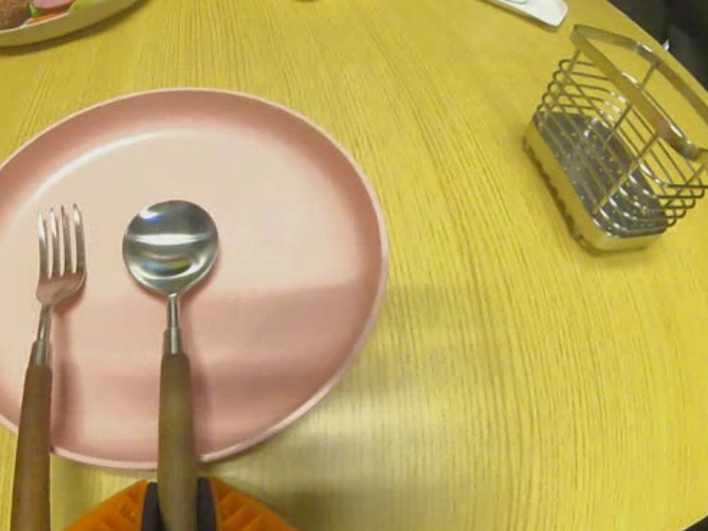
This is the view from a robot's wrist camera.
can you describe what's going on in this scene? a pink plate sits on a yellowish wood-grain table, with a fork and a spoon lying over it, both with brown handles. a silver wire basket with a handle stands off to the right. part of the orange gripper shows at the bottom edge, and there's a bit of another dish in the top left corner.
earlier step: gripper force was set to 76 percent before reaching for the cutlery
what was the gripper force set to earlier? it was set to 76 percent.
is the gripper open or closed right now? looks closed, around the spoon handle
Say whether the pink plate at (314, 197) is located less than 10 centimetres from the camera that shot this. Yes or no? No
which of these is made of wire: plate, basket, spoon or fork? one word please basket
